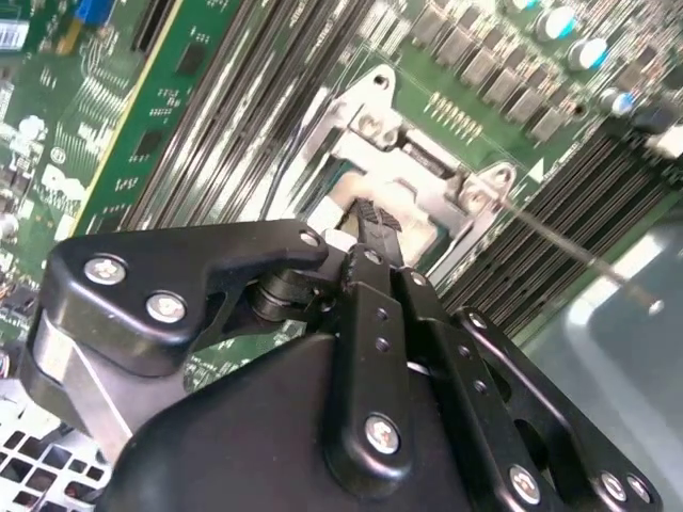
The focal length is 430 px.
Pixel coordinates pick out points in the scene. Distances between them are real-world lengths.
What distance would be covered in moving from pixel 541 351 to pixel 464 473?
0.127m

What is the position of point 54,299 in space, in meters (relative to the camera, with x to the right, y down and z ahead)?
(-0.043, 0.007, 0.064)

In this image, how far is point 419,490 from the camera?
0.210 feet

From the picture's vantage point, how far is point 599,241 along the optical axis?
0.165 meters

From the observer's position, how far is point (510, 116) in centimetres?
14.3

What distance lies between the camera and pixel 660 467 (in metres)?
0.122

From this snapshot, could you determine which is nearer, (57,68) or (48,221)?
(57,68)

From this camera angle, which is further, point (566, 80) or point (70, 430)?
point (70, 430)

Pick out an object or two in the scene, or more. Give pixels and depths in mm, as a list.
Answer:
- lever (576,251): 167 mm

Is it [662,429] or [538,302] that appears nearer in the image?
[662,429]

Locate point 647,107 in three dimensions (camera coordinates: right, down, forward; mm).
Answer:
(104, -50, 141)

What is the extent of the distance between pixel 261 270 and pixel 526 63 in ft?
0.364

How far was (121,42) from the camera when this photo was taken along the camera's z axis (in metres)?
0.137

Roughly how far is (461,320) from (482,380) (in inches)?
1.22

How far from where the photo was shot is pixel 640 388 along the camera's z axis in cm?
13.9

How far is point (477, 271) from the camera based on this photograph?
0.563ft

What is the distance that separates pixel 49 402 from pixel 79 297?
0.028 m

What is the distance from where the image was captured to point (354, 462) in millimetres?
57
